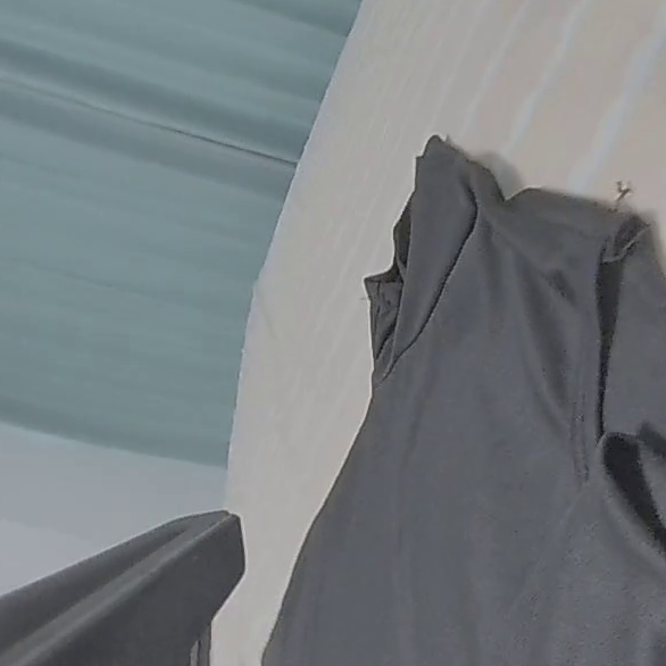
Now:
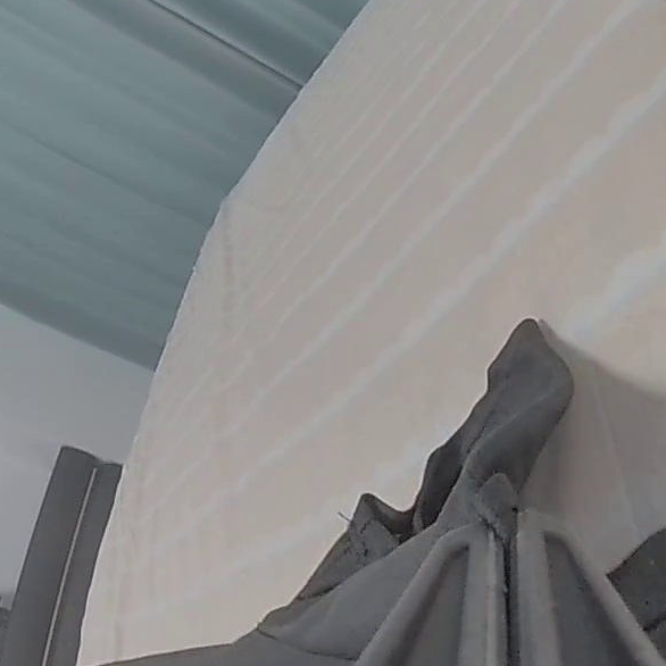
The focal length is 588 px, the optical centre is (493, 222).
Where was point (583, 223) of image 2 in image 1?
[477, 145]
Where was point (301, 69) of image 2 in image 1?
[293, 147]
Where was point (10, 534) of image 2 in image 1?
hidden
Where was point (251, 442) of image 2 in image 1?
[311, 431]
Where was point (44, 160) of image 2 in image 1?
[84, 291]
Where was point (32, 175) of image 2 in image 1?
[75, 307]
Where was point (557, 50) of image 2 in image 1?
[453, 46]
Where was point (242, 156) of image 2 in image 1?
[261, 241]
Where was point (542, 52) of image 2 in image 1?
[445, 52]
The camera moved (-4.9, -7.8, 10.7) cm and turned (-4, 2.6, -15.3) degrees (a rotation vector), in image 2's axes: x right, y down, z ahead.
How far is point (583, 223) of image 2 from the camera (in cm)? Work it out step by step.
Match in image 1: (477, 145)
Lens distortion: small
With the camera's turn undone = (477, 145) rotated by (4, -2.6, 15.3) degrees = (477, 98)
Shift in y = 98 − 223 = -125 px
Pixels from centre = 98 − 222 = -124 px
Depth = (focal length × move down − pixels from centre × move ahead) / shift = (588 × (-7.8) − (-124) × 10.7) / (-125) = (-4586.4 − (-1326.8)) / (-125) = -3259.6 / (-125) = 26.1 cm
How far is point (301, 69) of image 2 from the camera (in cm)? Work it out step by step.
Match in image 1: (293, 147)
Lens distortion: too large to triangulate
Estimated depth ≈ 153.8 cm
